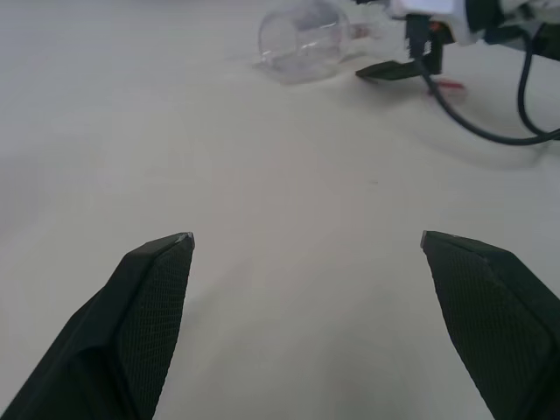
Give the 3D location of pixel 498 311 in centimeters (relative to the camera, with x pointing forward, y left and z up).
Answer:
(6.8, -4.3, -2.0)

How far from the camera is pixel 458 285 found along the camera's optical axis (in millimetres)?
83

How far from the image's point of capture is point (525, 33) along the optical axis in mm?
271

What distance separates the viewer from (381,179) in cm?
23.4

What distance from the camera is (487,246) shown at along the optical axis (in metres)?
0.081

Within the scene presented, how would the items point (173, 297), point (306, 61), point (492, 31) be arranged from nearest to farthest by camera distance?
point (173, 297) < point (492, 31) < point (306, 61)

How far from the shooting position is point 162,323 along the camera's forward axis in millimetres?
77

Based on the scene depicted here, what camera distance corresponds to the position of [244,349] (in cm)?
11.5

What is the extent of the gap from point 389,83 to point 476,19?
114 millimetres

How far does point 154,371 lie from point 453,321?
70 millimetres

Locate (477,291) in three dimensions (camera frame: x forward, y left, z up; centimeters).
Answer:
(7.5, -4.3, -1.8)

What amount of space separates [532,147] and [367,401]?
11.04 inches

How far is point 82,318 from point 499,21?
0.330 meters

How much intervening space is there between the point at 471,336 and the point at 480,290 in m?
0.011

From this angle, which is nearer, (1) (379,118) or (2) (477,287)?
(2) (477,287)

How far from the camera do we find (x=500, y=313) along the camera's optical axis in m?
0.067

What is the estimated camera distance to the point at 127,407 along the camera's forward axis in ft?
0.203

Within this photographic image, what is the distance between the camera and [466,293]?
0.259 ft

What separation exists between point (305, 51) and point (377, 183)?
215mm

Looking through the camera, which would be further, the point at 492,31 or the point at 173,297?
the point at 492,31

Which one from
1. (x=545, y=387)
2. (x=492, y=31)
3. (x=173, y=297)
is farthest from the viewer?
(x=492, y=31)

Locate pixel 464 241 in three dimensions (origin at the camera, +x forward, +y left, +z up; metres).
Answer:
(0.087, -0.046, -0.008)

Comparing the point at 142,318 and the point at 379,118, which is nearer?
the point at 142,318
